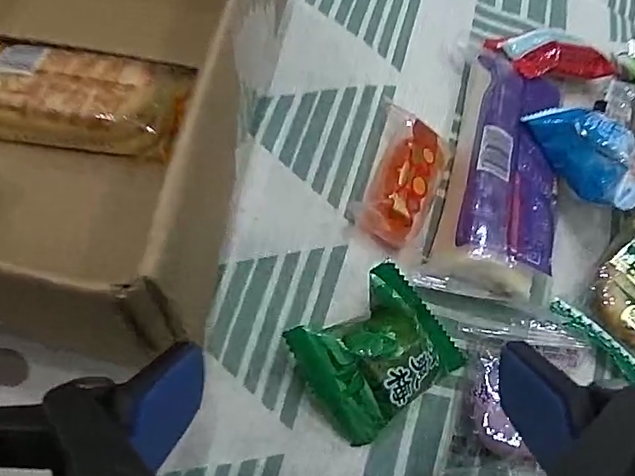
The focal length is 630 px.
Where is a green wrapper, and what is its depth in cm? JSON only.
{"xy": [366, 369], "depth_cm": 19.8}
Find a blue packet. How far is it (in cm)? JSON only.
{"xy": [588, 150], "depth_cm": 24.7}
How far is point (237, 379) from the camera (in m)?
0.214
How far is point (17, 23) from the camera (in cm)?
24.7
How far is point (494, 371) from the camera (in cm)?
22.7
